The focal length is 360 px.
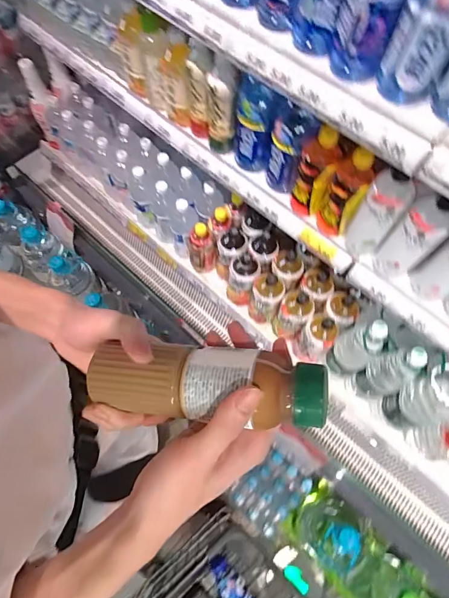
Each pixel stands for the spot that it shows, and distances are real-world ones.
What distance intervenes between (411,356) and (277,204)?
41.9 centimetres

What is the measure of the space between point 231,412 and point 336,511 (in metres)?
1.10

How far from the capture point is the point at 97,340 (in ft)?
0.92

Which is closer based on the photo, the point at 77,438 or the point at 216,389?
the point at 216,389

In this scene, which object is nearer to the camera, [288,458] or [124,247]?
[288,458]

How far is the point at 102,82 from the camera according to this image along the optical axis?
926 millimetres

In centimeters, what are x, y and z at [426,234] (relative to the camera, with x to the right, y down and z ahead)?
(32.7, -10.4, 58.9)

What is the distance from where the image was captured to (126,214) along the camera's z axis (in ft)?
3.91

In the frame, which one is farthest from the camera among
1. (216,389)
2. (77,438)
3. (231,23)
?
(231,23)

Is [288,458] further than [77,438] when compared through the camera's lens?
Yes

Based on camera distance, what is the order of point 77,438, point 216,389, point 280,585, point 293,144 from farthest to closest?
1. point 280,585
2. point 293,144
3. point 77,438
4. point 216,389

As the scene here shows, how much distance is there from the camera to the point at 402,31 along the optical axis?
0.43m

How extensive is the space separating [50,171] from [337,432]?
4.347 ft

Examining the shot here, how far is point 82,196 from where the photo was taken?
129.7 centimetres

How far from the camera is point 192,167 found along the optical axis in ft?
3.36

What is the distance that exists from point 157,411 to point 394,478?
95.6 cm

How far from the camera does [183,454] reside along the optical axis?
0.740 feet

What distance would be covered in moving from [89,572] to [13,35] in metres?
1.40

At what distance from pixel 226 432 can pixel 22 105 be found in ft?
4.51

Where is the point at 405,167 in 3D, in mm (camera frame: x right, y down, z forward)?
(248, -181, 500)

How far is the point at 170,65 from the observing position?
2.425 feet

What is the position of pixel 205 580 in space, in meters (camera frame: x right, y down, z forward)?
(-0.040, 0.587, 0.759)

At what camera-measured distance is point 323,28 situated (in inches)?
19.37
